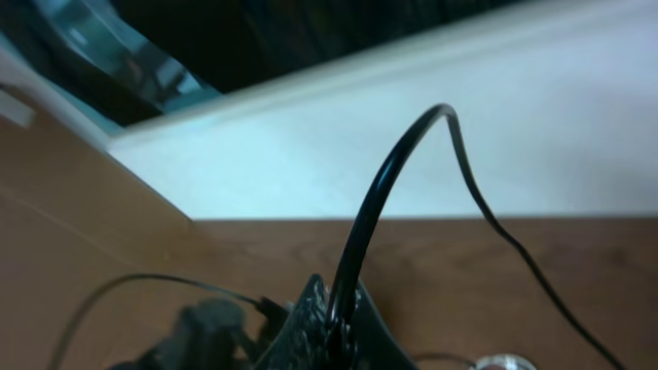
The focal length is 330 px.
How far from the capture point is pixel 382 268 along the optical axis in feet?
2.29

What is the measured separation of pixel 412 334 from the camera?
58.6cm

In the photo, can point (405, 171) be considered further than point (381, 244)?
No

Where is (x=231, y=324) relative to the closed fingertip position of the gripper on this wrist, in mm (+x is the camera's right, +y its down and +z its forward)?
(-100, 115, 260)

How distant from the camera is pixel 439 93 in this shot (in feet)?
1.60

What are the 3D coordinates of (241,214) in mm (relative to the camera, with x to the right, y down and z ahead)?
(-259, 94, 1020)

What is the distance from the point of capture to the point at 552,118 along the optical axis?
0.46 meters

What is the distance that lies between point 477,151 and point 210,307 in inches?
18.19

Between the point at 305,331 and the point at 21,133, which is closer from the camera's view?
the point at 305,331

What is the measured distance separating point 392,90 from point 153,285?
0.95 m

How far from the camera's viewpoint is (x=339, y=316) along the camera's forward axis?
0.08 m

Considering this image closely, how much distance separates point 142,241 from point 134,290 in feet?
0.49

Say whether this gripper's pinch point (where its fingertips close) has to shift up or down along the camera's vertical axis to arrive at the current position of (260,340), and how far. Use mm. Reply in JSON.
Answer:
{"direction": "down", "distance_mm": 168}

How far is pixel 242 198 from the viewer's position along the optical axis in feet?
3.09

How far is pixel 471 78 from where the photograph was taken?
1.497ft

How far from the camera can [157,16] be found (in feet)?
2.50

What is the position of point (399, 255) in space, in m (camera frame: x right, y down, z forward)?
(0.155, 0.151, 0.701)

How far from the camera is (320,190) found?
2.567 ft

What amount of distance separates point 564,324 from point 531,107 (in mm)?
327

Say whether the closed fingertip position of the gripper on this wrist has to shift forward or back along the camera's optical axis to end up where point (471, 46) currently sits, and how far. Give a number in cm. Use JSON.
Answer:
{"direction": "forward", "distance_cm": 33.1}

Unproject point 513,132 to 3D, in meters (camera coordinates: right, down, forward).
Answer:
(0.283, -0.078, 0.500)

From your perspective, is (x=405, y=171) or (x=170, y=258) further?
(x=170, y=258)

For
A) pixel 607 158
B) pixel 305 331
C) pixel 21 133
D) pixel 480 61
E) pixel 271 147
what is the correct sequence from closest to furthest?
pixel 305 331
pixel 480 61
pixel 607 158
pixel 271 147
pixel 21 133

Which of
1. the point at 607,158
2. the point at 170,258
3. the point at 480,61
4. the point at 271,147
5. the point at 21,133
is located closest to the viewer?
the point at 480,61

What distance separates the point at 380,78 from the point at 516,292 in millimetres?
417

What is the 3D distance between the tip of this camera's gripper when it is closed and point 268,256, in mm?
817
